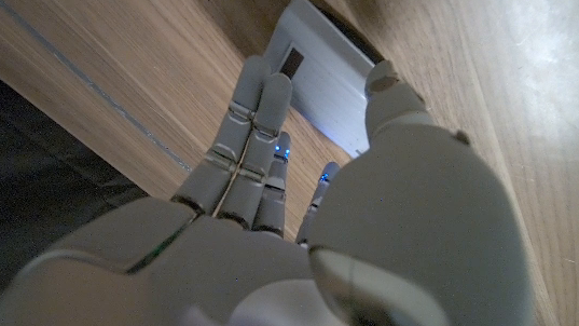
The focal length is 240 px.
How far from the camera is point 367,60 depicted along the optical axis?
140 millimetres

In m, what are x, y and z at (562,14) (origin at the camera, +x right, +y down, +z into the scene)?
(0.126, -0.063, 0.112)

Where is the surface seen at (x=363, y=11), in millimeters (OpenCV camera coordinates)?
(44, -81, 143)

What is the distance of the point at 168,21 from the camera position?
20.5cm

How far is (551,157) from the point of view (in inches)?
6.05

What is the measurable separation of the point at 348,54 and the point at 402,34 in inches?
1.41

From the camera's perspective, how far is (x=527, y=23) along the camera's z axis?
118 millimetres

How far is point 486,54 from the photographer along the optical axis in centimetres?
13.3

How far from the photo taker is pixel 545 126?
0.144 m

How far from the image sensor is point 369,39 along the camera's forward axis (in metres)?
0.152

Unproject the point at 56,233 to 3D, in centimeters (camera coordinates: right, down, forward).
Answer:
(-43.3, 12.3, 44.8)

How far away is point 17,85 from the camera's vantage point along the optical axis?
43.1cm

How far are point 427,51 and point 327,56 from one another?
6.1cm

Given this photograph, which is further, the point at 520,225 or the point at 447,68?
the point at 520,225

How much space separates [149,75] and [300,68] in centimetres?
19.7

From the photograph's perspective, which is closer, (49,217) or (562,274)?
(562,274)

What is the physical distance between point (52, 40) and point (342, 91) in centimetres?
35.6

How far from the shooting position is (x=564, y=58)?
0.121 meters

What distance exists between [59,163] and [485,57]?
25.71 inches

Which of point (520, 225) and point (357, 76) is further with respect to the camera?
point (520, 225)

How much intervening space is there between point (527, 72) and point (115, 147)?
0.547 m

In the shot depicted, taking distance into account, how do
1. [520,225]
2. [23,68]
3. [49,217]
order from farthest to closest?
[49,217], [23,68], [520,225]

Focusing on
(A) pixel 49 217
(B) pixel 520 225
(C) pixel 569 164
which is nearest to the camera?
(C) pixel 569 164
